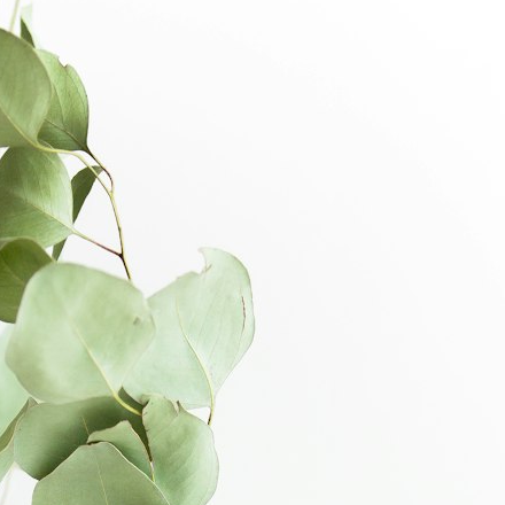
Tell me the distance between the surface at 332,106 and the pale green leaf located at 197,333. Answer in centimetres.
37.7
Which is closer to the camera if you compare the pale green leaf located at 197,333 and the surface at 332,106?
pale green leaf located at 197,333
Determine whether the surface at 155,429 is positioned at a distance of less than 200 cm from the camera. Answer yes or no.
Yes
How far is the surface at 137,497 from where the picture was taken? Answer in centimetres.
95.2
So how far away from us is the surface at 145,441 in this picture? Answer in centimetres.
96.8
